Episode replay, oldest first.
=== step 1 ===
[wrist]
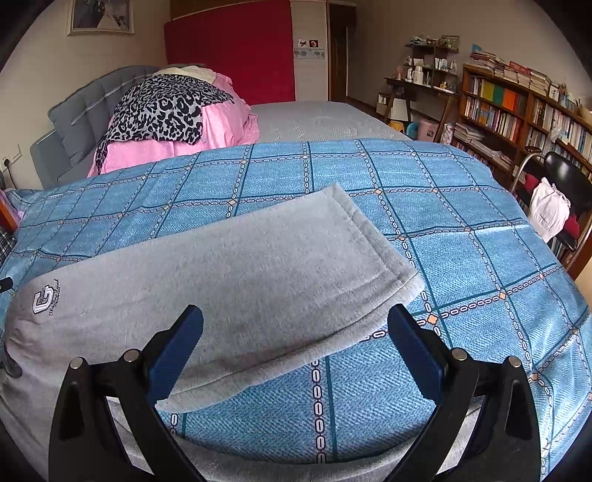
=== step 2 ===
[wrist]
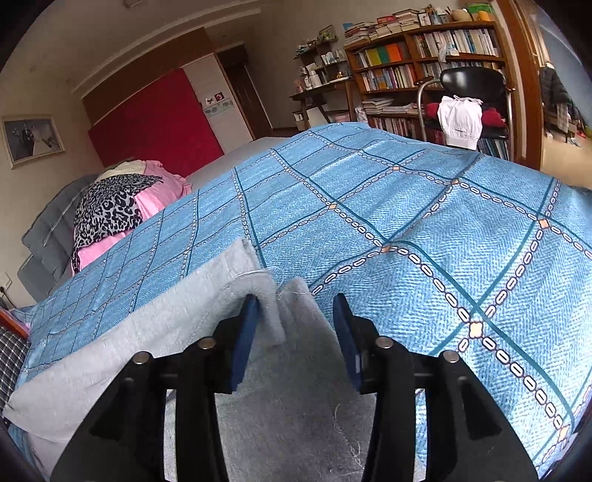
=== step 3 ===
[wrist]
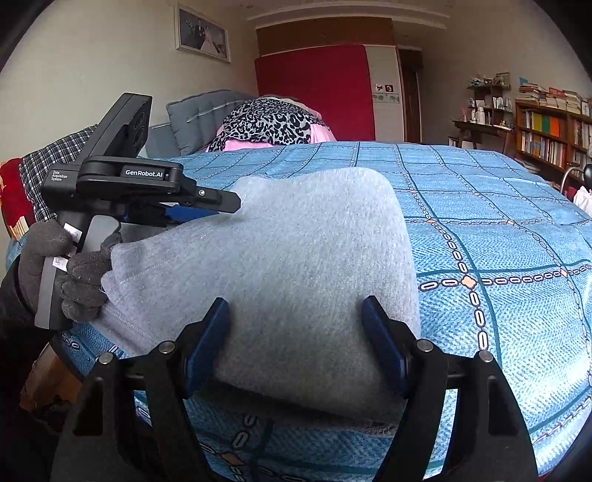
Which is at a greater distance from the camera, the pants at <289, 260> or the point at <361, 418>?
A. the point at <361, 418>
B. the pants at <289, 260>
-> B
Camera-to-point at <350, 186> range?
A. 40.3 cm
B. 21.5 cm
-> B
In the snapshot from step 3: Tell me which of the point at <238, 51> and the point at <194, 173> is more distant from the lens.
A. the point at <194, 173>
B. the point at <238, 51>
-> B
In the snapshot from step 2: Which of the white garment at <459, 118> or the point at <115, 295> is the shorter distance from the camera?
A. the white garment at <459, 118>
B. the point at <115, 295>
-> B
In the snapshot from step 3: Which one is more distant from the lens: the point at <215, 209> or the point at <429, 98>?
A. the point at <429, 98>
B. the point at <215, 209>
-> A
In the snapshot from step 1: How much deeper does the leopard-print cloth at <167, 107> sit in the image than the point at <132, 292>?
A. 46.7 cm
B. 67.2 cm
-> A
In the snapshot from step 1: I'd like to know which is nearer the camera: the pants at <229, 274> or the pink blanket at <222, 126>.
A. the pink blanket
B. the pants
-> B
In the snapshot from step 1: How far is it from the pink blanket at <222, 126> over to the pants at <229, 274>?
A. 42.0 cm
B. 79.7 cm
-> B
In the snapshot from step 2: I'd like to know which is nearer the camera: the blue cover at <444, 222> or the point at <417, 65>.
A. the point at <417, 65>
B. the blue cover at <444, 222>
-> B
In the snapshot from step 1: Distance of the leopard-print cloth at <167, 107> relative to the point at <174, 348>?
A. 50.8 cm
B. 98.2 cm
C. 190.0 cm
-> B
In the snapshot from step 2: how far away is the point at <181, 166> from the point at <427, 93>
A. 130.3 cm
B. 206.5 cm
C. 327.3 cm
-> C
